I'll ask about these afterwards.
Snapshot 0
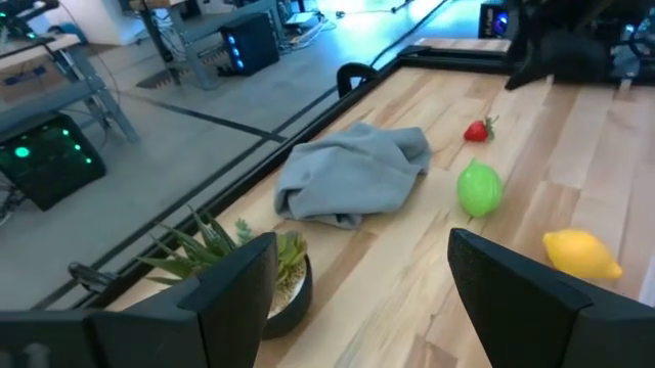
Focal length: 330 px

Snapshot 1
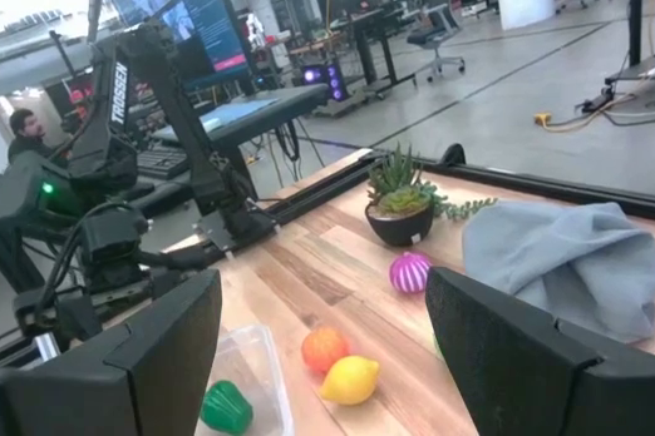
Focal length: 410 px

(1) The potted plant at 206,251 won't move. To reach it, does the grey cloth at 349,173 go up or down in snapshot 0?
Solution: down
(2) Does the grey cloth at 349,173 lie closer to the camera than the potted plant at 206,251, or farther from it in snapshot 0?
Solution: farther
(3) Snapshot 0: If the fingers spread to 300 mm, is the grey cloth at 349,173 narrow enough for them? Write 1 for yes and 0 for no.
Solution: 1
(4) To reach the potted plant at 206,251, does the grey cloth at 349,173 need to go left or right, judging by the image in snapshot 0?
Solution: left
